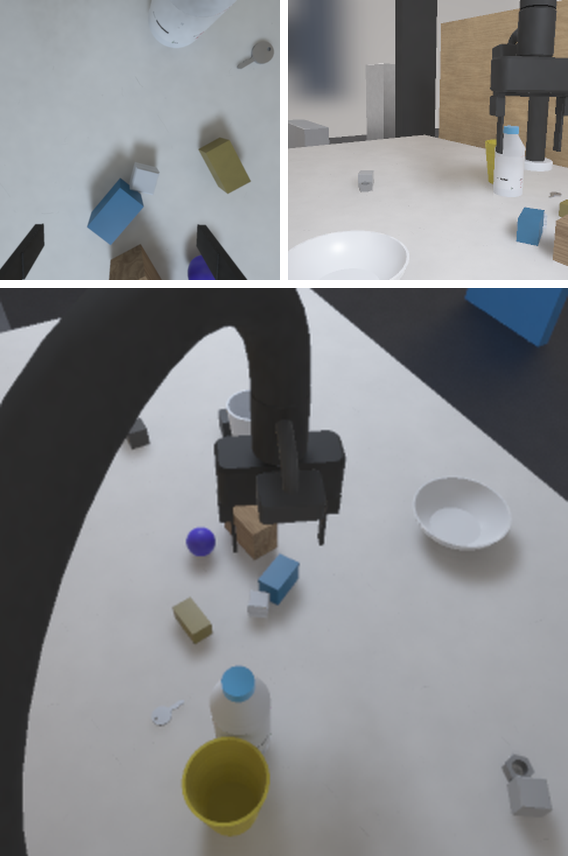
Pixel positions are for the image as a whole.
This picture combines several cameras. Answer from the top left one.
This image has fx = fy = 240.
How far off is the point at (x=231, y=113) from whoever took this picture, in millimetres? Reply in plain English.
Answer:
Measured from the camera, the point at (x=231, y=113) is 261 millimetres away.
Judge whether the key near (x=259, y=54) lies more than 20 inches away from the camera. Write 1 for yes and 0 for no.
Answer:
0
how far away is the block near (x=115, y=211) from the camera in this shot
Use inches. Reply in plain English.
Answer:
The block near (x=115, y=211) is at a depth of 9.0 inches.
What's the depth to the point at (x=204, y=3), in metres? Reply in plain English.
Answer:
The point at (x=204, y=3) lies at roughly 0.152 metres from the camera.
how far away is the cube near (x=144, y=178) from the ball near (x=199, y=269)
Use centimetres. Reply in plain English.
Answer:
The cube near (x=144, y=178) lies at a distance from the ball near (x=199, y=269) of about 11.0 centimetres.
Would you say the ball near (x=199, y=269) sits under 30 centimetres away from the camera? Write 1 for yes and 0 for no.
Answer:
1
